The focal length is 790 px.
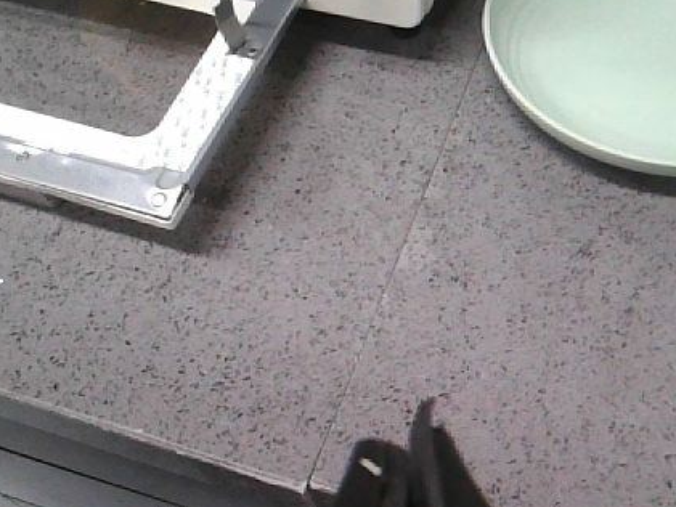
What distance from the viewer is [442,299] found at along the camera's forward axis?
361 mm

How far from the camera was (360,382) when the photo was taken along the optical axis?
1.118ft

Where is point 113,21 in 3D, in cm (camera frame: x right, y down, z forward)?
(-13.2, -13.7, 48.7)

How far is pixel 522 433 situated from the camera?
0.320 metres

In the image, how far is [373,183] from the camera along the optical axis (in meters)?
0.402

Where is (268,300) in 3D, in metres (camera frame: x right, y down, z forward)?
(-0.032, 0.022, 0.369)

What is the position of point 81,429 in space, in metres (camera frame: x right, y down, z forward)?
(-0.111, 0.076, 0.350)

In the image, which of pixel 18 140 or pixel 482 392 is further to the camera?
pixel 18 140

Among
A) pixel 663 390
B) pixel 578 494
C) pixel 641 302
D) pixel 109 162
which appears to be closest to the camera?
pixel 578 494

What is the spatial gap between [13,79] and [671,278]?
0.369 meters

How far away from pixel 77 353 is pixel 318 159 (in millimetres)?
151

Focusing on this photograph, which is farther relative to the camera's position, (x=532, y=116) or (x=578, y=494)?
(x=532, y=116)

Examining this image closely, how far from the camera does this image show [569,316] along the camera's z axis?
349 millimetres

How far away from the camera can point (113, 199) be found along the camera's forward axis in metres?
0.364

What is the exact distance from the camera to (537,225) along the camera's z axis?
37.8 cm

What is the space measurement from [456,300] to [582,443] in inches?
3.31

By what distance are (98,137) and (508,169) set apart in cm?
20.0

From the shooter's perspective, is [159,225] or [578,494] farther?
[159,225]

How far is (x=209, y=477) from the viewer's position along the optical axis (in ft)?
1.136

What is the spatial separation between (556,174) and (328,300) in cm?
13.3

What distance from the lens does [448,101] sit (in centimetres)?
42.9

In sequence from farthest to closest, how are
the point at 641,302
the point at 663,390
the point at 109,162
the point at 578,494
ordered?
the point at 109,162 → the point at 641,302 → the point at 663,390 → the point at 578,494

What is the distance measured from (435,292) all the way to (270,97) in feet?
0.507
